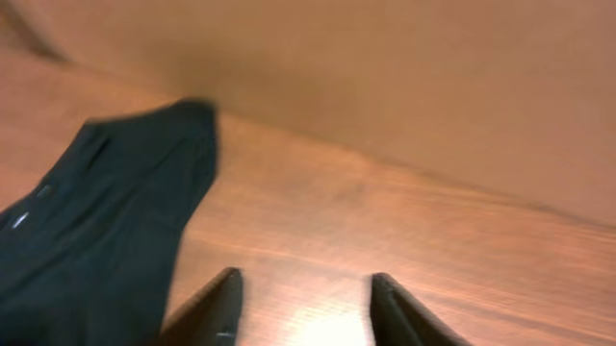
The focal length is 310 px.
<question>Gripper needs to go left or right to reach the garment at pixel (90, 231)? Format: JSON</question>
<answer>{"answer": "left"}</answer>
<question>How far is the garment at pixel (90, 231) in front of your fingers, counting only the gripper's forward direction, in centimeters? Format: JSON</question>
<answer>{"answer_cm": 17.9}</answer>
